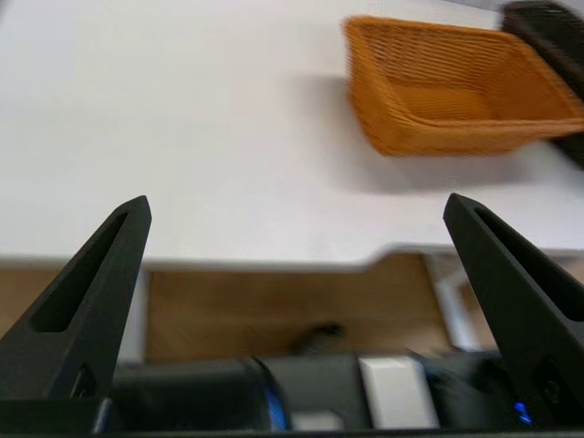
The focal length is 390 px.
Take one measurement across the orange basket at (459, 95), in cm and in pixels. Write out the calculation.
Physical size ≈ 29.2 cm
Opposite edges: (350, 85), (566, 85)
Apparent size = 566 - 350 = 216 px
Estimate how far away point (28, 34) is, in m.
0.452
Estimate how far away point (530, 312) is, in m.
0.082
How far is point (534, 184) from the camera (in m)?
0.535
